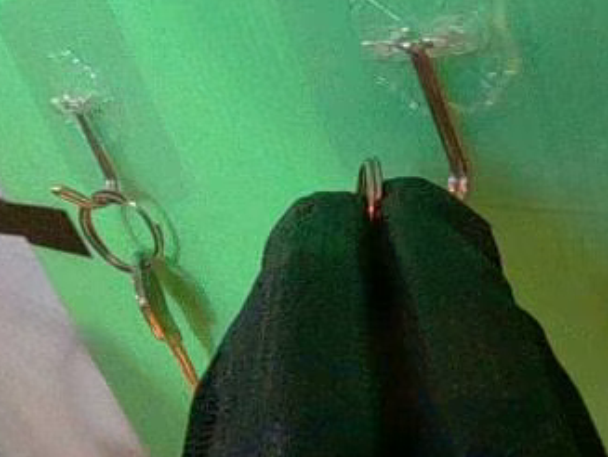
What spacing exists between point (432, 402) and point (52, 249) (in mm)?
214

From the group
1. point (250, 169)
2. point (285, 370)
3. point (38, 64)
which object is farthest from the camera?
point (38, 64)

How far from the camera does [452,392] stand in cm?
6.5

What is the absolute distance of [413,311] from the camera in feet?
0.245

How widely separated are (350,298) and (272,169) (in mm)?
67

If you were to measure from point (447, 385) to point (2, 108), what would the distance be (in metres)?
0.186

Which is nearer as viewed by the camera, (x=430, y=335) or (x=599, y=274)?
(x=430, y=335)

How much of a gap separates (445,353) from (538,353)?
11mm

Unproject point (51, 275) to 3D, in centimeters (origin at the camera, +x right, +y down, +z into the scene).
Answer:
(-9.1, 1.7, 27.4)

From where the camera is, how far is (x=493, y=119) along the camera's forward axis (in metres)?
0.099

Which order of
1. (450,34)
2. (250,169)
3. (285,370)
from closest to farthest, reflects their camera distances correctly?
(285,370), (450,34), (250,169)

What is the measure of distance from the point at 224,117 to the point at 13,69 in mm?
84

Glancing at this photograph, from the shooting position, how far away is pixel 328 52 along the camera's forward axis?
0.369 feet

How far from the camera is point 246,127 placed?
0.137 metres

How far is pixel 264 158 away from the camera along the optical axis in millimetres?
138

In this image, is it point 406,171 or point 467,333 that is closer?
point 467,333

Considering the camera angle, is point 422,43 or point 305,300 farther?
point 422,43

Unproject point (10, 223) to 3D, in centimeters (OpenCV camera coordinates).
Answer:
(-10.8, -0.2, 27.7)

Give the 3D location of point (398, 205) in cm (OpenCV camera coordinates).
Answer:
(1.2, -0.3, 9.6)

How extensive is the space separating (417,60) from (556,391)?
51 millimetres

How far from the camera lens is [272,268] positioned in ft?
0.267

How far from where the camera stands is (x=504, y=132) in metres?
0.099

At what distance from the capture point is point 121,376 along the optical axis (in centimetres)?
27.8
